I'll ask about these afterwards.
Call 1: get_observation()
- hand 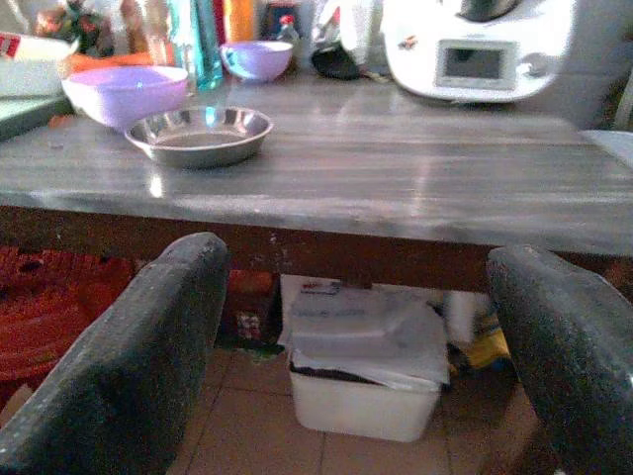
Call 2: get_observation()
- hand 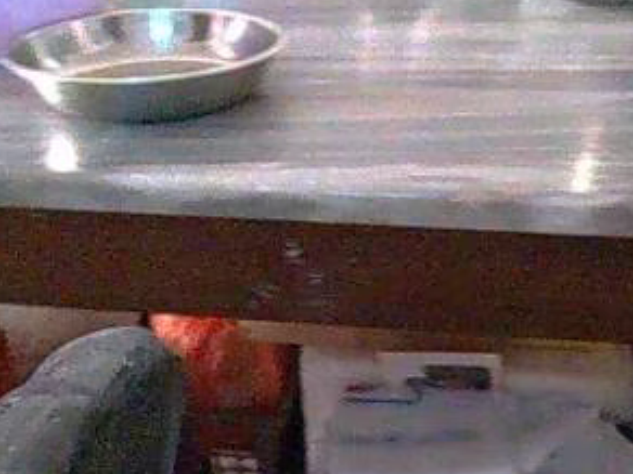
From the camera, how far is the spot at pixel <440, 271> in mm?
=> 407 mm, roughly.
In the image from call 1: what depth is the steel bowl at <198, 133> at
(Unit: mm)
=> Maybe 482 mm.
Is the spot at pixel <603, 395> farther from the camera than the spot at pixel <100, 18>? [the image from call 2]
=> Yes
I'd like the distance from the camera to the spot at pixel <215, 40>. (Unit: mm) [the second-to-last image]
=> It's 710 mm away.
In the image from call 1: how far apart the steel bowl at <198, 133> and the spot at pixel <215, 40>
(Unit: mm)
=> ~319 mm
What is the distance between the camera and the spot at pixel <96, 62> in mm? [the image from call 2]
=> I'd say 556 mm.
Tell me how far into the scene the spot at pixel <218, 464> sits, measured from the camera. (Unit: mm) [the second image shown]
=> The camera is 1170 mm from the spot at pixel <218, 464>.
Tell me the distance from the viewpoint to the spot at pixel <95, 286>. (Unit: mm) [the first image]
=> I'd estimate 674 mm.
